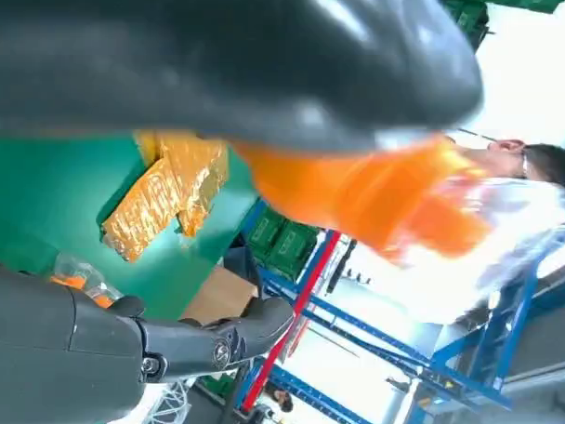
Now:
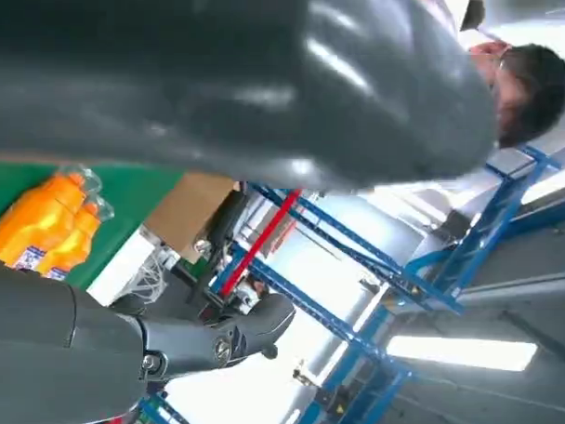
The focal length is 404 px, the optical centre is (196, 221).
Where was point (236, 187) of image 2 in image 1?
[255, 294]
